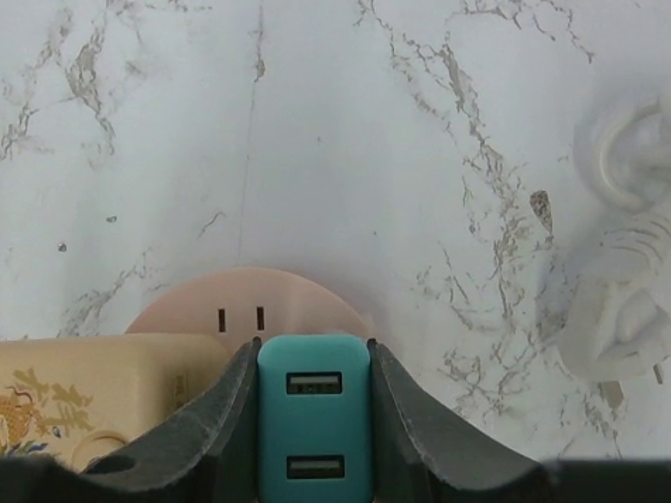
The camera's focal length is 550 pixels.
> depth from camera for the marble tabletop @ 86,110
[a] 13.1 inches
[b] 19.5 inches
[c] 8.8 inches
[c]
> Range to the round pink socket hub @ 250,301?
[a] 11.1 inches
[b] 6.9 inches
[b]
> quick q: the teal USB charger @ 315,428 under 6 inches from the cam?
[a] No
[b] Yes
[b]
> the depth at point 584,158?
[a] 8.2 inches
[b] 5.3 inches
[a]
